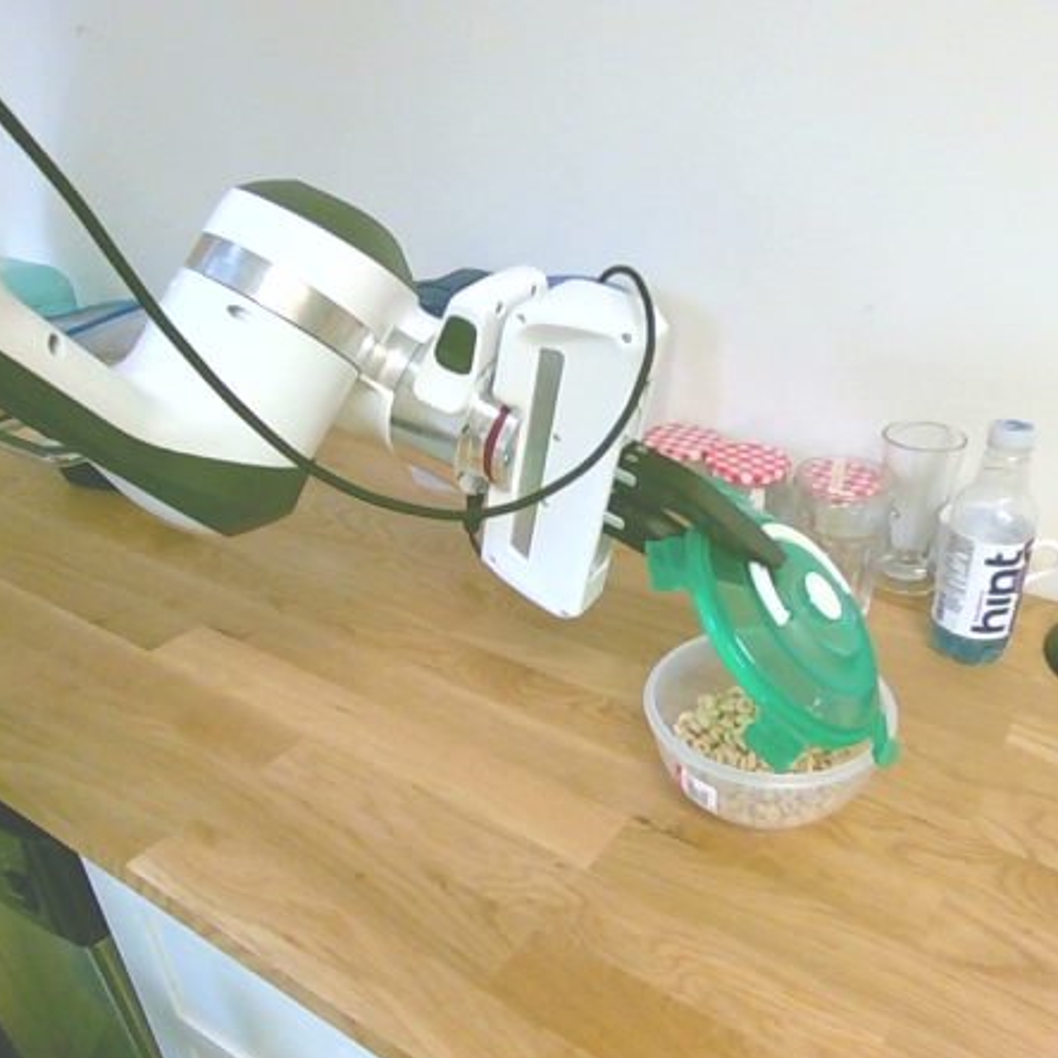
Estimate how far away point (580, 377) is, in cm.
46.5
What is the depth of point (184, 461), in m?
0.417
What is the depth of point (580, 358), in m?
0.458
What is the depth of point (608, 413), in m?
0.469
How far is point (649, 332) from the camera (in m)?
0.460
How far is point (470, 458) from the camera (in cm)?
51.5
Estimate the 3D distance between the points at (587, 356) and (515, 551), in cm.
14.9
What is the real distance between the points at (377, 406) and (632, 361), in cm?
15.1
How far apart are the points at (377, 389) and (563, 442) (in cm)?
10.7
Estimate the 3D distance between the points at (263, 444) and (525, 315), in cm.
14.0
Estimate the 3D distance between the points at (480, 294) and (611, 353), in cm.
7.5
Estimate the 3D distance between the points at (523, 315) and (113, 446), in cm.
19.2
